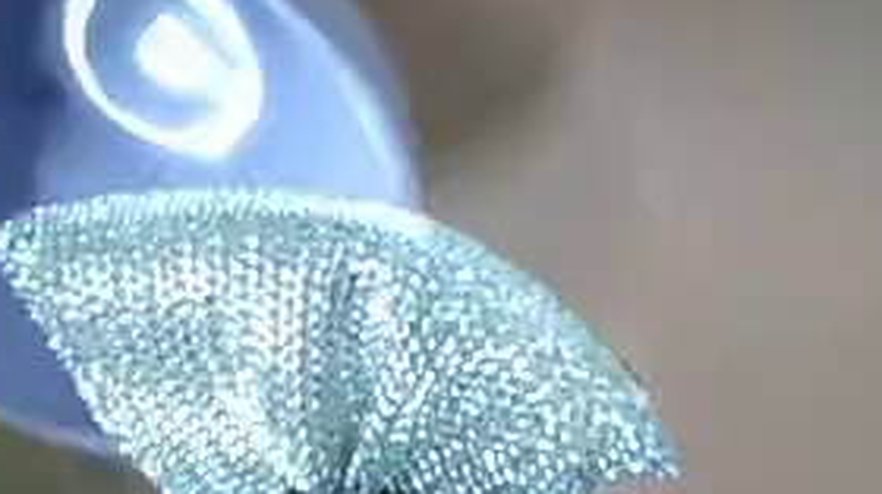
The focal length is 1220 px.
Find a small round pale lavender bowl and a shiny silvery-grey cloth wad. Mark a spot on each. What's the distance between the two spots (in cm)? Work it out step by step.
Small round pale lavender bowl: pixel (1, 39), depth: about 27.5 cm
Shiny silvery-grey cloth wad: pixel (344, 360), depth: about 14.5 cm
Gap across the image: about 9.7 cm
Depth gap = 27.5 - 14.5 = 13.0 cm
Distance = sqrt(gap across the image^2 + depth gap^2) = sqrt(9.7^2 + 13.0^2) = 16.2 cm
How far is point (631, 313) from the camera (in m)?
0.303
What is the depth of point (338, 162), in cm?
27.6
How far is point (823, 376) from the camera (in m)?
0.305
